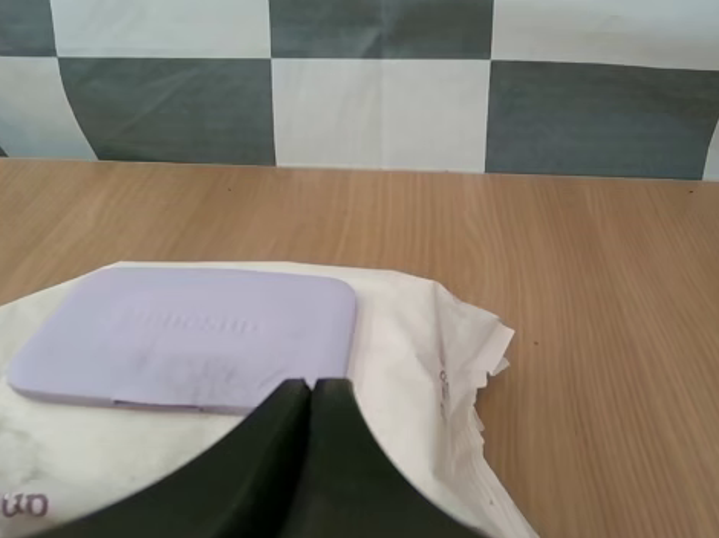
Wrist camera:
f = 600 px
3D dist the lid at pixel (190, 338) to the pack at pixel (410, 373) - 7.4 centimeters
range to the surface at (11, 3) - 41.8 centimeters
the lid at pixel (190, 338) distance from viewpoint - 20.0 centimeters
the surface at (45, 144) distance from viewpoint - 47.6 centimeters
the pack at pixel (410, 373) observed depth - 19.6 centimeters
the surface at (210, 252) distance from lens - 36.5 centimeters
